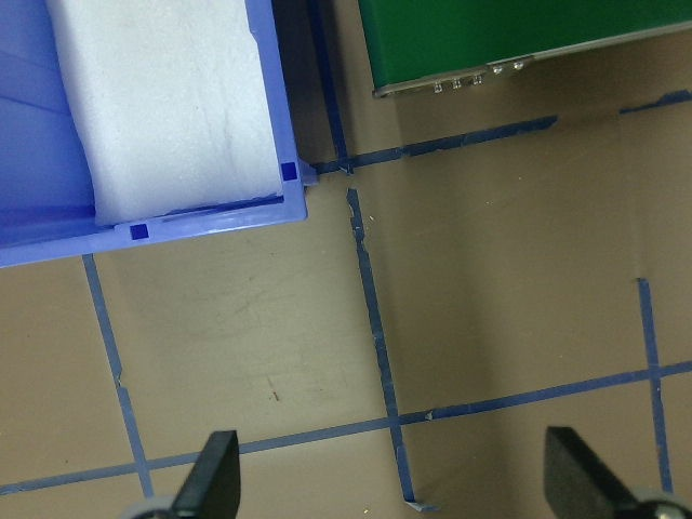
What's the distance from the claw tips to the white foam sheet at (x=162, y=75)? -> About 0.346 metres.
